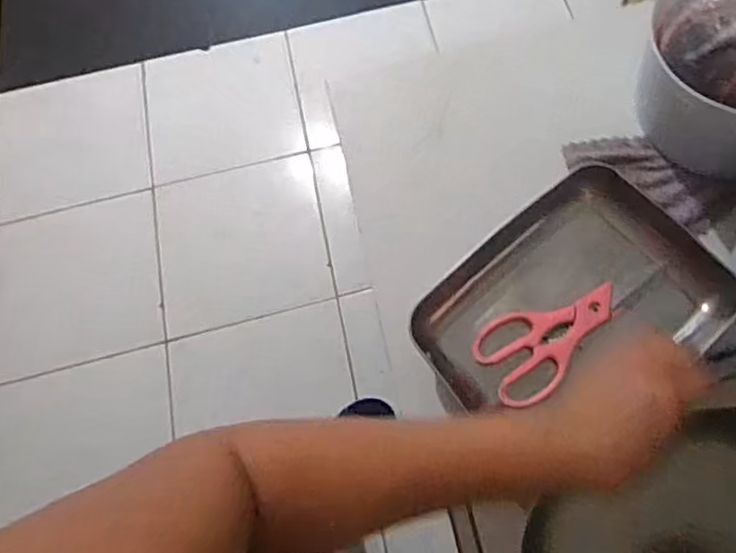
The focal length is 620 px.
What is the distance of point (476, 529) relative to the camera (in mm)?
536

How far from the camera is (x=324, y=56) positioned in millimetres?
1684

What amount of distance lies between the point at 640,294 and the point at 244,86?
1409mm

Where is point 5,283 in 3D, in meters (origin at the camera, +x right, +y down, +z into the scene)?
(-0.822, -0.003, 1.603)

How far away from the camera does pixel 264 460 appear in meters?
0.394

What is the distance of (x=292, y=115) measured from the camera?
1720 millimetres

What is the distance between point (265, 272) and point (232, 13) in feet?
3.086

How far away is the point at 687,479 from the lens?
669mm

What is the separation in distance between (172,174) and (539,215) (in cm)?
128.8

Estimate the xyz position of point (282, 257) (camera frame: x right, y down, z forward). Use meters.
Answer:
(-0.189, -0.057, 1.525)

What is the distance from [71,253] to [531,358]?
1.374 m

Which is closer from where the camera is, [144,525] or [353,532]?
[144,525]

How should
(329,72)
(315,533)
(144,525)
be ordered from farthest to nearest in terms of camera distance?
(329,72)
(315,533)
(144,525)

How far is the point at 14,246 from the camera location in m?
1.628

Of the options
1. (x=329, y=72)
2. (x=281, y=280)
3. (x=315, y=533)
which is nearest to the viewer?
(x=315, y=533)

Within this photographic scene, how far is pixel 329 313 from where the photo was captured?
1458mm

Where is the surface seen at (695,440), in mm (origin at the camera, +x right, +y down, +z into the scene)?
(360, 176, 653)

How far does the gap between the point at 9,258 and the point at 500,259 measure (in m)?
1.397

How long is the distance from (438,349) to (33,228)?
1.372 metres

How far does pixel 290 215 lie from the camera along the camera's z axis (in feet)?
5.001

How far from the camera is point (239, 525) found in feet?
1.213

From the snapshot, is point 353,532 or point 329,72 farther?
point 329,72

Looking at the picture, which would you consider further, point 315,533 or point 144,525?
point 315,533
